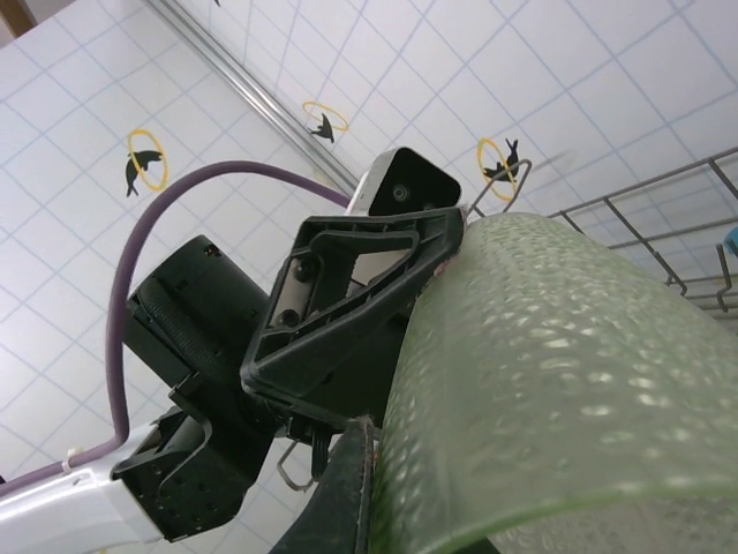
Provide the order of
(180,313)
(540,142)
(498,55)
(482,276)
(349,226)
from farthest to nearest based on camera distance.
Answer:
(540,142) → (498,55) → (180,313) → (349,226) → (482,276)

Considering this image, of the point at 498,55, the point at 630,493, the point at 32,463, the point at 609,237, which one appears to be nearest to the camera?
the point at 630,493

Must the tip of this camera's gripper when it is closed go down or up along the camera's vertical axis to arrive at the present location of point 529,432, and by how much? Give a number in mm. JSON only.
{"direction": "up", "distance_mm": 17}

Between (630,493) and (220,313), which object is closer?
(630,493)

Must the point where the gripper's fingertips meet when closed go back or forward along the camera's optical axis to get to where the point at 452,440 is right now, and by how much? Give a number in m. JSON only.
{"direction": "back", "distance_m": 0.037}

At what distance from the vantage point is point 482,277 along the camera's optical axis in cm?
9.4

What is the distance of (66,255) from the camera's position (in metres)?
0.739

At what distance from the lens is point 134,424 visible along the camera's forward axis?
0.742m

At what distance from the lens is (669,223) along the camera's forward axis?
0.515 metres

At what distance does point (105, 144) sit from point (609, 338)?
906 mm

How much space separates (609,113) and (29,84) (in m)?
0.881

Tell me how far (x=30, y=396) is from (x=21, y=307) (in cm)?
14.1

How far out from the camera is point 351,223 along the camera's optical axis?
0.162 metres

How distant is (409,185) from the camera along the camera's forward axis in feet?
0.726

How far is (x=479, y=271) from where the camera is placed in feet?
0.323

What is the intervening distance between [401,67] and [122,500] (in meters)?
0.563

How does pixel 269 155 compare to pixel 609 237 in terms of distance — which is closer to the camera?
pixel 609 237

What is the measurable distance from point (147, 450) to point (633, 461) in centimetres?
28.8

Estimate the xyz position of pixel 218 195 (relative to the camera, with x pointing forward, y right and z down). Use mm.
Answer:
(836, -287, -152)

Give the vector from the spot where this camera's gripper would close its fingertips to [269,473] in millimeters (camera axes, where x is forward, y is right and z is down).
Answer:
(708, -188, 316)

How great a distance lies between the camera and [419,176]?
0.728ft

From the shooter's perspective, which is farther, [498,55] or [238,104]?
[238,104]

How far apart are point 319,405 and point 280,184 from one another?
0.772 meters

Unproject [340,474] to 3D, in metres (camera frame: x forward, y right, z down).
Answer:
(0.068, -0.005, 0.030)

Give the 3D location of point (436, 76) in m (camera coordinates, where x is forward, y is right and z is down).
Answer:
(0.575, 0.081, -0.257)

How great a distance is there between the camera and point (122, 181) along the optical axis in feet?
2.566

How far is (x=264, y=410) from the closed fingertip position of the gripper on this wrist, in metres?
0.156
